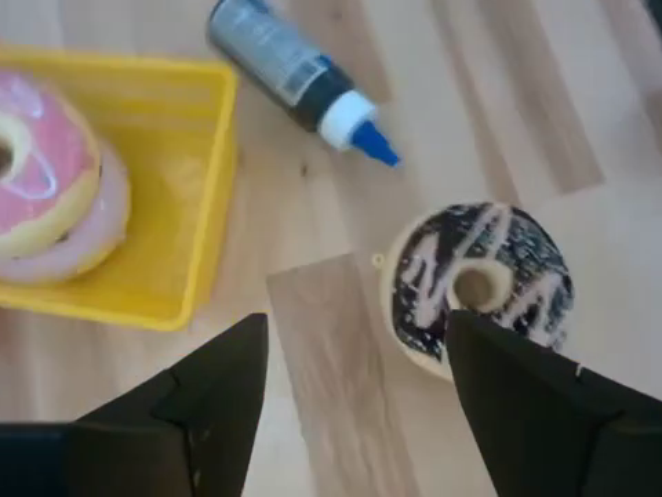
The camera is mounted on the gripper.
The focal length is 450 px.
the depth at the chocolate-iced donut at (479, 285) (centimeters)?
19.9 cm.
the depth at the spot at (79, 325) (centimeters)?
23.3 cm.
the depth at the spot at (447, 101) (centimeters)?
24.1 cm.
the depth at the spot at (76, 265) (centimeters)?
21.1 cm.
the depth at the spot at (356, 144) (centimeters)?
21.9 cm.
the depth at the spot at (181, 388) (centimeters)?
6.6 cm.
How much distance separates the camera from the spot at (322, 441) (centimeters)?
21.3 cm.
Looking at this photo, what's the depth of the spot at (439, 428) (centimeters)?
21.1 cm.
